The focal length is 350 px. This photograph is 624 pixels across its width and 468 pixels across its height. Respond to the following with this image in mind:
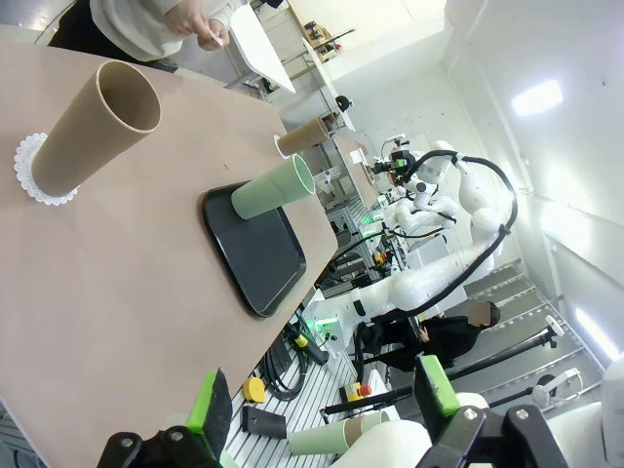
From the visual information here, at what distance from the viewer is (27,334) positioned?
0.816 feet

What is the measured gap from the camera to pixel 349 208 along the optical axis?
2.89 m

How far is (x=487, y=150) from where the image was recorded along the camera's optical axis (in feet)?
15.54

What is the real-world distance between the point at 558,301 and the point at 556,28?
3.42m

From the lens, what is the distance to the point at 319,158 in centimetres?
469.4

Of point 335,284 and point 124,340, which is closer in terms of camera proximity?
point 124,340

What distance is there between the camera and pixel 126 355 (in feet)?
1.15

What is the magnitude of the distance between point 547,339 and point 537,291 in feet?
15.00

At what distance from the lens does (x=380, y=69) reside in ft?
13.36

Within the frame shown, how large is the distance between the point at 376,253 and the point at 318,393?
184.2cm

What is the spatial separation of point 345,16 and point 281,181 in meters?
4.64

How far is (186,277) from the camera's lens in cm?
50.3

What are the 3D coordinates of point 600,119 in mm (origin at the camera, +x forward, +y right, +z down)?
(1940, 2234, -911)

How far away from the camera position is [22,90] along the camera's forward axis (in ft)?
1.01

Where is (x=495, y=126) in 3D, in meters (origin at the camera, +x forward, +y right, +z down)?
(4.041, 2.438, -1.464)

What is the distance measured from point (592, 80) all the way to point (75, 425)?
3105mm

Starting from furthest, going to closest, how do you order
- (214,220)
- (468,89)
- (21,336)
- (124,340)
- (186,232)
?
(468,89), (214,220), (186,232), (124,340), (21,336)

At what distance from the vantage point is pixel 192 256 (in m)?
0.53

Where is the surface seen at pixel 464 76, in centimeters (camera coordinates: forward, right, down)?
(420.3, 212.9, -222.4)

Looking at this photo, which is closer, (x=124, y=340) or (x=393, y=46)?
(x=124, y=340)

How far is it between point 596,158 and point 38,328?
3380mm

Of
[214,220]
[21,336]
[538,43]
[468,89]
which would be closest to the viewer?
[21,336]

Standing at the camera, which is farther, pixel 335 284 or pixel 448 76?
pixel 448 76
